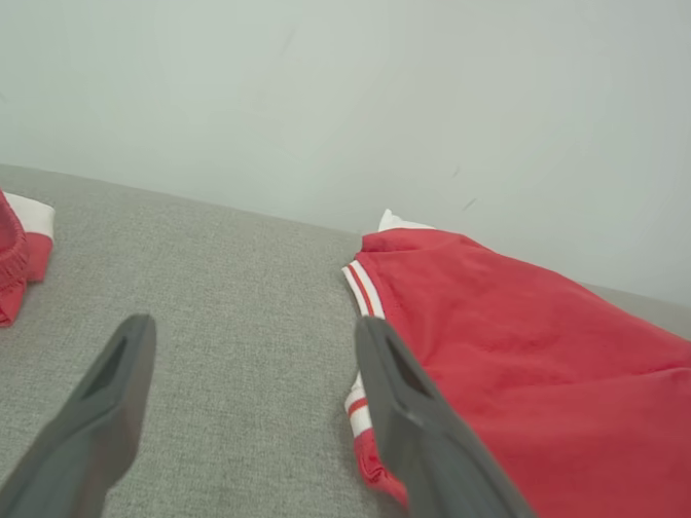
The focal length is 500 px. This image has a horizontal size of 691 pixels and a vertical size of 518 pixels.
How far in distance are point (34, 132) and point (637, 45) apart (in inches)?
26.51

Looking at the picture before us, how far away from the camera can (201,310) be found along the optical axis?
0.898 ft

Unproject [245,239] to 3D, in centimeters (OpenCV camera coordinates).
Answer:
(-7.6, -1.5, 37.5)

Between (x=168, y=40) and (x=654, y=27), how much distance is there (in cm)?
51.3

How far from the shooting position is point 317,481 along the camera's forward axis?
0.202m

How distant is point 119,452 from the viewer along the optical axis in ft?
0.247

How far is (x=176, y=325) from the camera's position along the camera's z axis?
0.258m

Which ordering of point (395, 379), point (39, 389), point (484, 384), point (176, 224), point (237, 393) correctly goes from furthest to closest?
point (176, 224) > point (484, 384) > point (237, 393) > point (39, 389) > point (395, 379)

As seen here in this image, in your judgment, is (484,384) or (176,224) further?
(176,224)

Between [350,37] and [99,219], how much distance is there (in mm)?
348

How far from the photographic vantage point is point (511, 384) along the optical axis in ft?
0.961

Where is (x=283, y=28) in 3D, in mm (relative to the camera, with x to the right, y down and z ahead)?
(-67, -242, 544)

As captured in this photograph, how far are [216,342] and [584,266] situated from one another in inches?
23.97

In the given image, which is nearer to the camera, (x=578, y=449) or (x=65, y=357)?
(x=65, y=357)

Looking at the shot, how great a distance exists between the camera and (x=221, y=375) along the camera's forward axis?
9.27 inches

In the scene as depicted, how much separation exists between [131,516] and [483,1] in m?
0.582

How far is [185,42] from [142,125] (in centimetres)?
10.2

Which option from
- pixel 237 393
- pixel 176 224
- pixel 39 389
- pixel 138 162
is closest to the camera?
pixel 39 389

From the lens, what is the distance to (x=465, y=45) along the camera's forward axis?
0.586 metres

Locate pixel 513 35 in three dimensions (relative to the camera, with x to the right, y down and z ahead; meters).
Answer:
(0.171, -0.233, 0.590)

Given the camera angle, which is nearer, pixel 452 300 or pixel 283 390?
pixel 283 390

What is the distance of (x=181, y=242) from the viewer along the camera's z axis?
0.341m

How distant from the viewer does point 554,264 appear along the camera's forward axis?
72.1 centimetres
